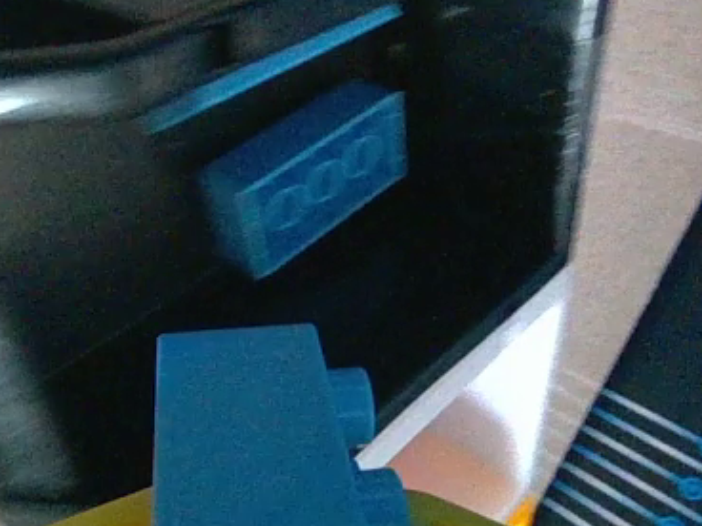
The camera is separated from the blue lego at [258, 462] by 75 mm.
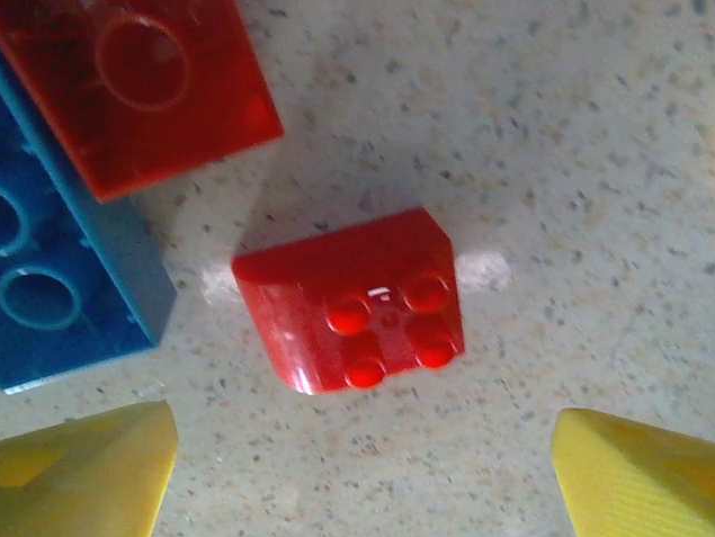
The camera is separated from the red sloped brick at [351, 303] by 87 mm.
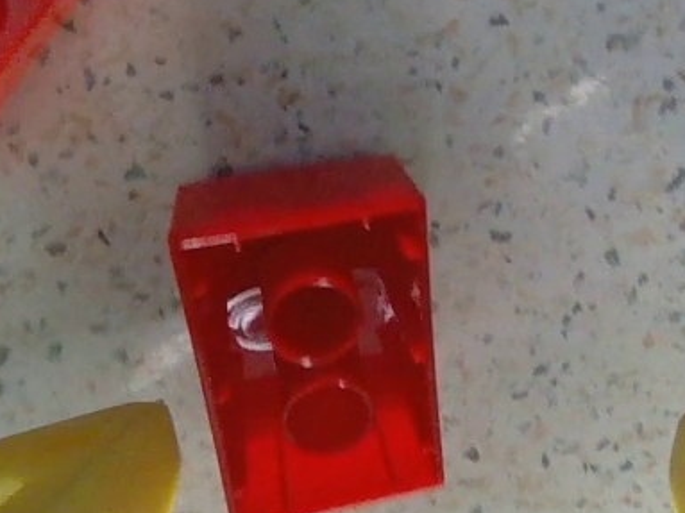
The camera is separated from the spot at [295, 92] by 102 mm.
